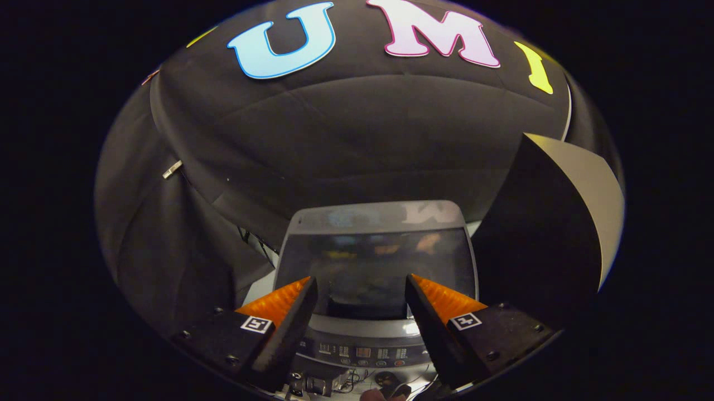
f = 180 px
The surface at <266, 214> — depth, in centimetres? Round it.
59
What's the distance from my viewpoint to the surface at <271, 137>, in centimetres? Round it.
38
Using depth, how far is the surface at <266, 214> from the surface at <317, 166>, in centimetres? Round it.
31
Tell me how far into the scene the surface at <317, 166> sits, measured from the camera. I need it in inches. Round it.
18
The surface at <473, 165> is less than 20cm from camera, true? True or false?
false
